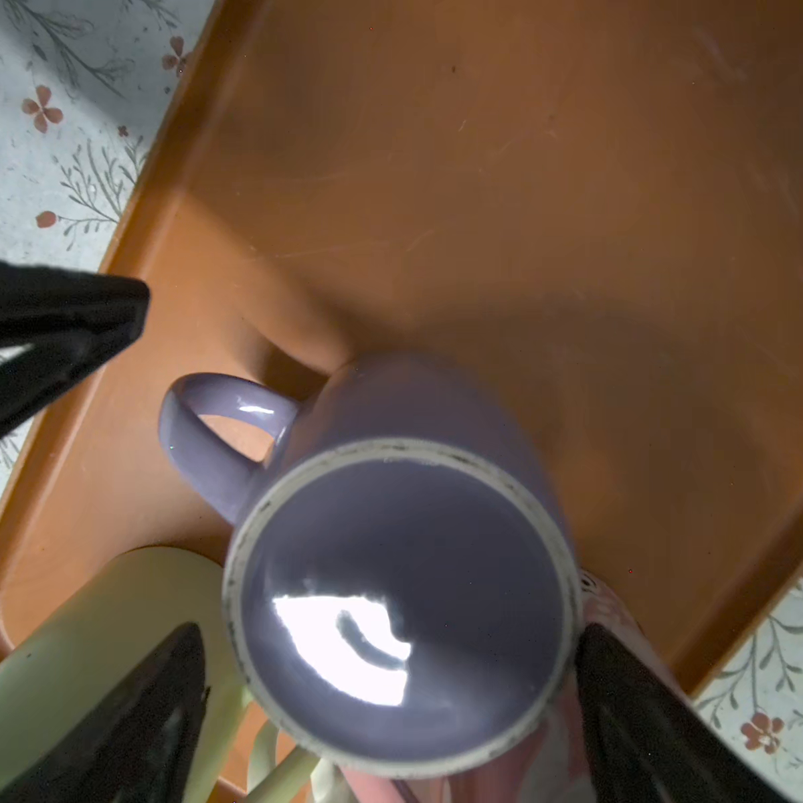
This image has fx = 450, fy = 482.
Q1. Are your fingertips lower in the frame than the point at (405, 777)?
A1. no

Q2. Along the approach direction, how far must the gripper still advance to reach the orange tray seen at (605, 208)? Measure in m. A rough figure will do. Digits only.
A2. 0.10

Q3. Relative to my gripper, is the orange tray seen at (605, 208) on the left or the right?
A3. right

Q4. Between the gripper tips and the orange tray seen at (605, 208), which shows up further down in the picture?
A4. the gripper tips

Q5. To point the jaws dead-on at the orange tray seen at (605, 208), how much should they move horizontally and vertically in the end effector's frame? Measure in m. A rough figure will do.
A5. 0.08 right; 0.07 up

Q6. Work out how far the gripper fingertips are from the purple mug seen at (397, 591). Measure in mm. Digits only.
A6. 13

